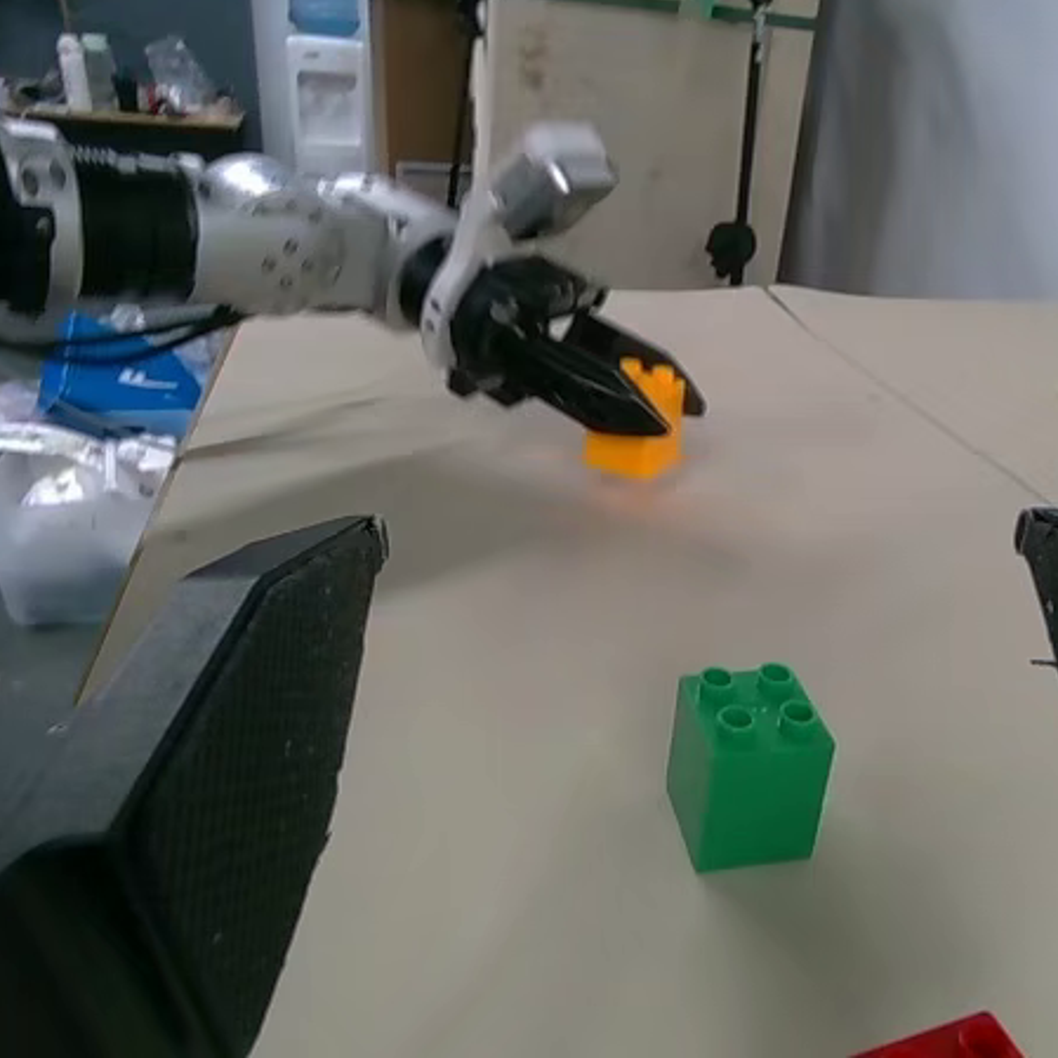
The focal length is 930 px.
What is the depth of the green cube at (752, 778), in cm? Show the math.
Physical size ≈ 4.8 cm
Opposite edges: (743, 669), (759, 862)
Size in pixels = √((759 - 743)² + (862 - 669)²) = 194 px
Depth = focal length × physical size / size in pixels = 930 × 4.8 / 194 = 23.0 cm
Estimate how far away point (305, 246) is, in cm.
38.8
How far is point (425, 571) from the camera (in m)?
0.34
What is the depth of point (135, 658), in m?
0.07
